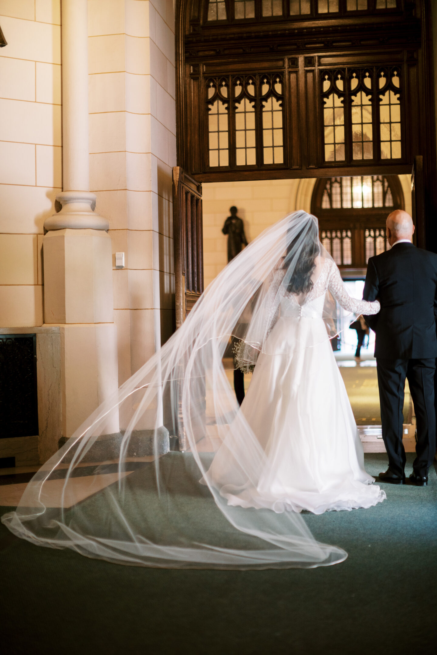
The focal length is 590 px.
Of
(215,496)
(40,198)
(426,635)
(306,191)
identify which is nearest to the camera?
(426,635)

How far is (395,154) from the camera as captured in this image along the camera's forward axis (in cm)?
599

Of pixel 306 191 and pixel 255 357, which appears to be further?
pixel 306 191

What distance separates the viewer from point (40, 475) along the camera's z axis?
333 centimetres

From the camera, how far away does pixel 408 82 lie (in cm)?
585

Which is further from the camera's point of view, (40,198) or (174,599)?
(40,198)

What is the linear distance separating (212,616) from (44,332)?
3.20 meters

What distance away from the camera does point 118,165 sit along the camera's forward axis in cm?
518

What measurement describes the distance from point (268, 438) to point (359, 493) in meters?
0.62

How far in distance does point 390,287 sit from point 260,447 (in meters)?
1.45

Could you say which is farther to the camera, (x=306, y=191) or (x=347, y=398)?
(x=306, y=191)

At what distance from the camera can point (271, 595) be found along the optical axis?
2303 mm

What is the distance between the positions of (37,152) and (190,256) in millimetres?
1649

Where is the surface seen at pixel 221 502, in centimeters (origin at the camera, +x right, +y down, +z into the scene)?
(2, 94, 318)

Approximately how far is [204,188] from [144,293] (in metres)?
7.93

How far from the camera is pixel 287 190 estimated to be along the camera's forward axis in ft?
43.5

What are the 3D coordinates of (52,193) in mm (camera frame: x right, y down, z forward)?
(-1444, -1162, 5133)

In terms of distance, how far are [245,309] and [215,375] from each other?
51 cm

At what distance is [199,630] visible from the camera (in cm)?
205

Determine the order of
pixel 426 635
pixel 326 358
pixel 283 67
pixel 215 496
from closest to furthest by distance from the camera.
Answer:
pixel 426 635
pixel 215 496
pixel 326 358
pixel 283 67

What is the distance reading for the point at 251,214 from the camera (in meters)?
12.6

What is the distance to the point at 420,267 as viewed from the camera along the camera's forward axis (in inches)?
156

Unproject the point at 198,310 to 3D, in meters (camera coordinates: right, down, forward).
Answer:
(-0.12, -0.11, 3.69)
